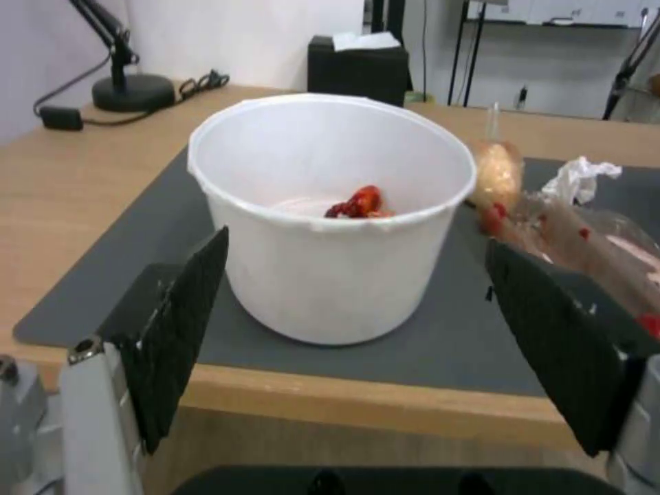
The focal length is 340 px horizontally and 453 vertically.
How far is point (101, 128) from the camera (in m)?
0.55
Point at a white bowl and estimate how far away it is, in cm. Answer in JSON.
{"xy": [324, 280], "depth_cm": 22.7}
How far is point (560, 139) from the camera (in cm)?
67.5
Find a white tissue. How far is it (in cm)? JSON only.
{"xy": [574, 183], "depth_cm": 43.9}
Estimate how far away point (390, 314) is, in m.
0.26
